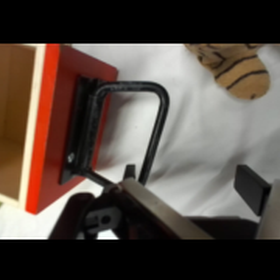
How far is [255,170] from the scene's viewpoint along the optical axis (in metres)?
0.168

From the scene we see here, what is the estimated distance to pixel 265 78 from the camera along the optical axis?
0.444ft

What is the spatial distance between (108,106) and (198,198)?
0.133 m

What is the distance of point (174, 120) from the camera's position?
0.183 metres

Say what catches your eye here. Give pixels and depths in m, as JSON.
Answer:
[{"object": "black loop handle", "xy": [143, 111], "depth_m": 0.191}, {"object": "striped brown toy", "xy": [234, 69], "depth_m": 0.140}]

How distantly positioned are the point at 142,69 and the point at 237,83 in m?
0.087

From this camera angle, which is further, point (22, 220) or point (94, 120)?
point (22, 220)

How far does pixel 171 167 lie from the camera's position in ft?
0.627

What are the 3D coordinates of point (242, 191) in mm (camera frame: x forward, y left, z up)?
(135, -75, -39)

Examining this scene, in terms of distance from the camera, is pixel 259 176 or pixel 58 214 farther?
pixel 58 214

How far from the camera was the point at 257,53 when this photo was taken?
6.06 inches

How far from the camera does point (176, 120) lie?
0.599 ft

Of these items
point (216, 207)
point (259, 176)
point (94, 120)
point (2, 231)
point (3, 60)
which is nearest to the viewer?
point (259, 176)

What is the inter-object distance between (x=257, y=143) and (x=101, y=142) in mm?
154

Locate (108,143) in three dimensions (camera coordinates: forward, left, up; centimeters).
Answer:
(20.7, 3.5, -0.4)

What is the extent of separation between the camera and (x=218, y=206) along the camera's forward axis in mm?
183

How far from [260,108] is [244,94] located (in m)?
0.031

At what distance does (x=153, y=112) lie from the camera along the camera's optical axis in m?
0.188
